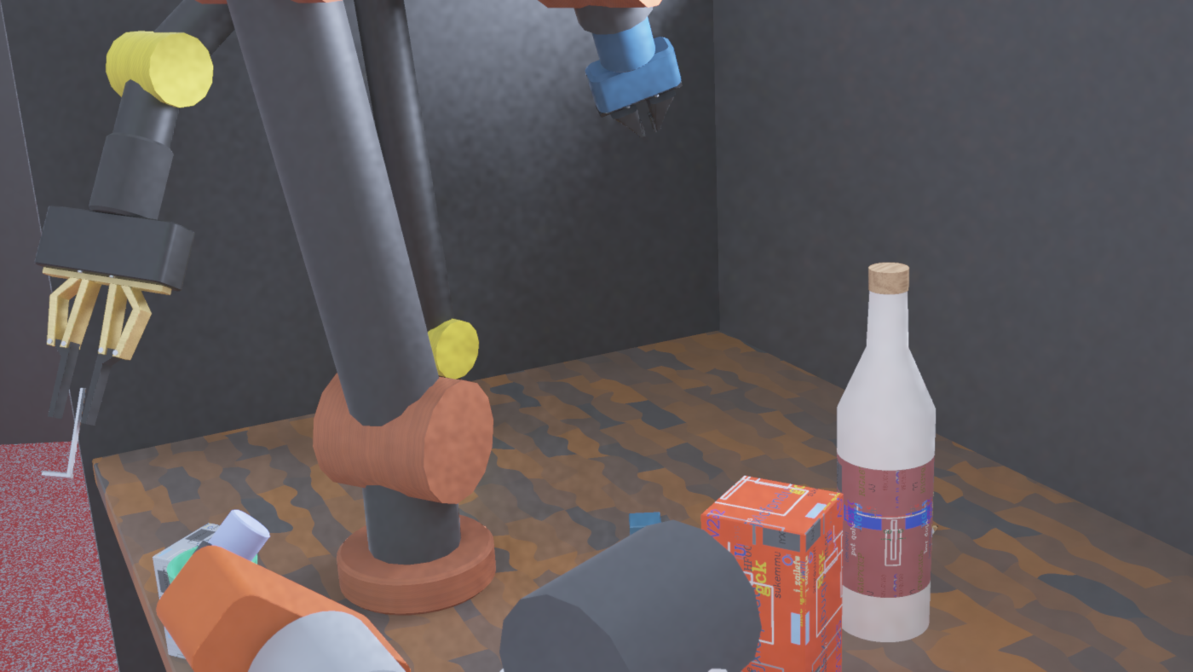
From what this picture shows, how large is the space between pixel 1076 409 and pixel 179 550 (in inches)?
32.63

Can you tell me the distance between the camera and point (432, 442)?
3.688ft

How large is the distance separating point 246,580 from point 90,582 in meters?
2.717

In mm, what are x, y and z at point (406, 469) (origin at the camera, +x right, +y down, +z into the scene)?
(-159, 111, 1129)

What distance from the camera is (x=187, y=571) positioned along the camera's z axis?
68.9cm

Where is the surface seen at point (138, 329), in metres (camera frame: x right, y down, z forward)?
(-0.397, -0.006, 1.177)

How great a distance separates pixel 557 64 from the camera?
1.676m

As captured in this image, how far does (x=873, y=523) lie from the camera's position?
106.1cm

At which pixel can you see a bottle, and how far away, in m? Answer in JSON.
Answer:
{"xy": [886, 474], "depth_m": 1.045}

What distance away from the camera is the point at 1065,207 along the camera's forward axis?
4.148 ft

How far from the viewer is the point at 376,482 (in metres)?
1.160

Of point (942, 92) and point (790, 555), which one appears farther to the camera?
point (942, 92)

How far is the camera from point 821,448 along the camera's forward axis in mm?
1471

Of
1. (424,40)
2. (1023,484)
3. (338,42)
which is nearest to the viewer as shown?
(338,42)

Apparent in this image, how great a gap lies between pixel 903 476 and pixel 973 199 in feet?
1.432

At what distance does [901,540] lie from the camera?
3.485ft

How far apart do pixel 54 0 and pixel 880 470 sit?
97.0cm
